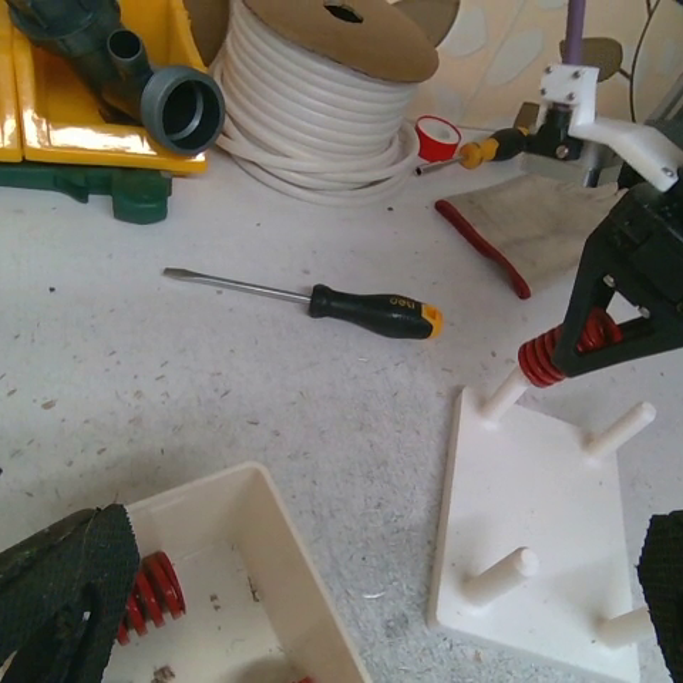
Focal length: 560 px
Q1. Tell me the sideways offset of the smaller red spring located at (601,333) relative to the end effector. In inches, please.
A1. 3.7 inches right.

Q2. how far forward must the claw go to be level with the smaller red spring located at (601,333)
In inches, please.
A2. 6.2 inches.

